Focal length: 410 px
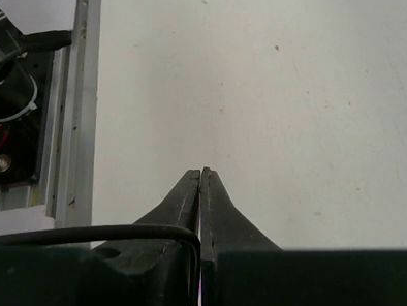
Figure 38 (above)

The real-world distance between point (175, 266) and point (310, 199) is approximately 315 mm.
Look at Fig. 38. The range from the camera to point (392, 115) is 395 mm.
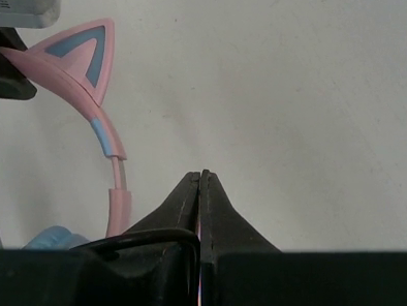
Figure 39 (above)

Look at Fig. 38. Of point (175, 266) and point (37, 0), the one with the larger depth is point (37, 0).
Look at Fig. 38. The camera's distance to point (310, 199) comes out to 364 mm.
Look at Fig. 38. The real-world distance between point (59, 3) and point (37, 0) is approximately 34 mm.
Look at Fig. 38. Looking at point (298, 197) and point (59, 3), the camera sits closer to point (298, 197).
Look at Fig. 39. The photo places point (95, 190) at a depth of 428 mm.
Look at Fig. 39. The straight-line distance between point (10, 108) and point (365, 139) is 395 mm.
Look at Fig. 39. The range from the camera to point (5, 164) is 442 mm.
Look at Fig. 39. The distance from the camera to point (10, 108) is 463 mm.
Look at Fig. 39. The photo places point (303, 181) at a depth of 418 mm.
